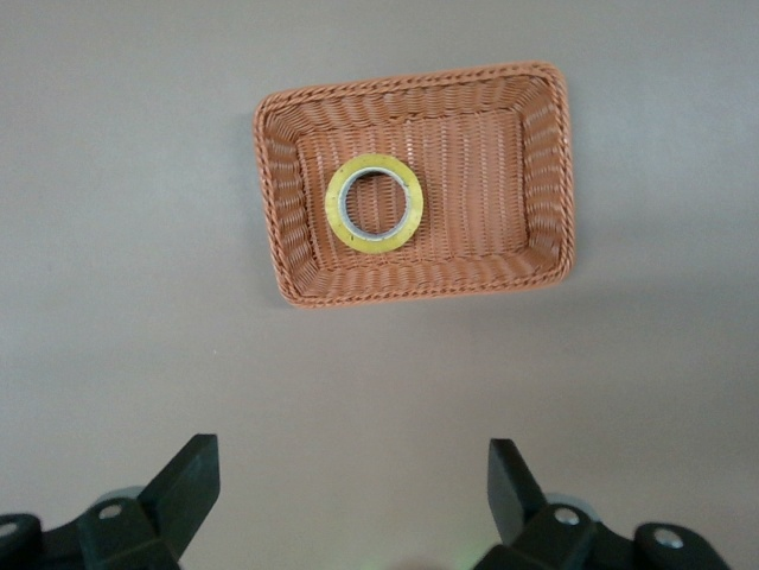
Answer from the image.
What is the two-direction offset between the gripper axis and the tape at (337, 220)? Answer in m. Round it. It's 0.04 m to the left and 0.11 m up.
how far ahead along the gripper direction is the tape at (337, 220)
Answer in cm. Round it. Around 37 cm forward.
